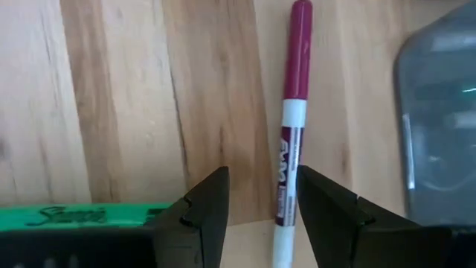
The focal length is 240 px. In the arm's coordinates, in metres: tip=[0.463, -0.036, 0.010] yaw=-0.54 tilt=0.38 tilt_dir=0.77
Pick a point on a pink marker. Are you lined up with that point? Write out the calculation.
Pink marker: pixel (289, 127)
Where the gripper would land: (259, 170)
Gap right in the picture ≈ 0.013 m
Gap up in the picture ≈ 0.022 m
Picture right, in the arm's axes = (cos(yaw), sin(yaw)) = (cos(-0.54), sin(-0.54)) = (0.858, -0.514)
Picture up, in the arm's axes = (-sin(yaw), cos(yaw)) = (0.514, 0.858)
Move = gap right × picture right + gap up × picture up = 0.013 × (0.858, -0.514) + 0.022 × (0.514, 0.858) = (0.022, 0.012) m
Target = tip + move = (0.463, -0.036) + (0.022, 0.012) = (0.485, -0.024) m
Distance to move = √(0.022² + 0.012²) = 0.025 m
Lined up (within 0.02 m)? 0.025 ≥ 0.02, so no
